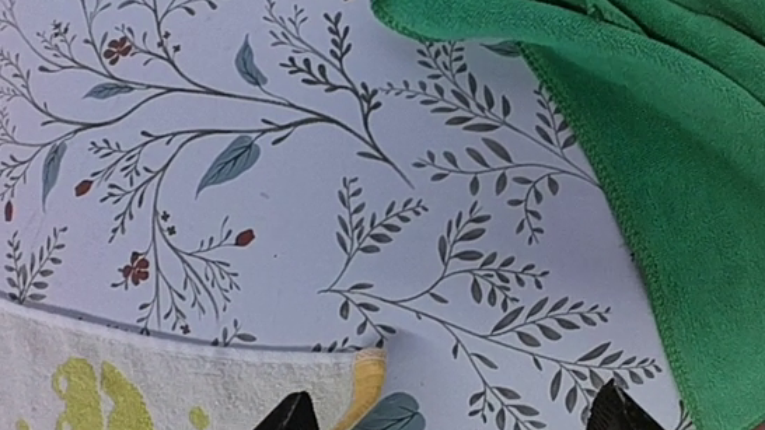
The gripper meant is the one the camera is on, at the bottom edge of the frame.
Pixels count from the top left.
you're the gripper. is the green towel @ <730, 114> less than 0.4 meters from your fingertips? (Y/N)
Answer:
Y
